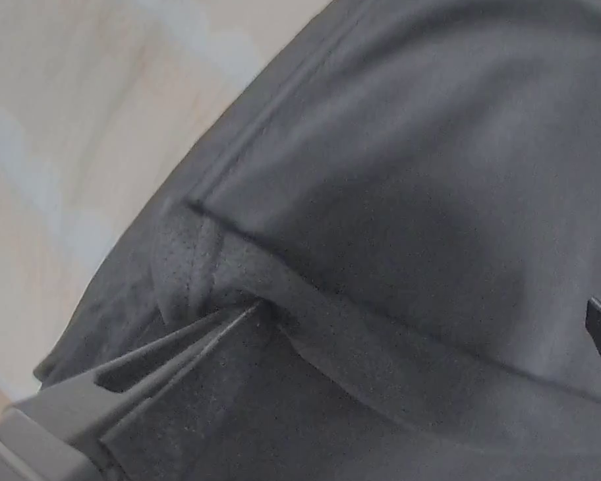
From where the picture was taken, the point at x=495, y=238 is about 5 inches away.
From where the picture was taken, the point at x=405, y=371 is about 5 inches away.
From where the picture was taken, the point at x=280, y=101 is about 5 inches away.
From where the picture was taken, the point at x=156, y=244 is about 5 inches away.
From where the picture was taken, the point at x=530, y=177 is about 5 inches away.
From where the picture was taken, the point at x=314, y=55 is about 5 inches away.
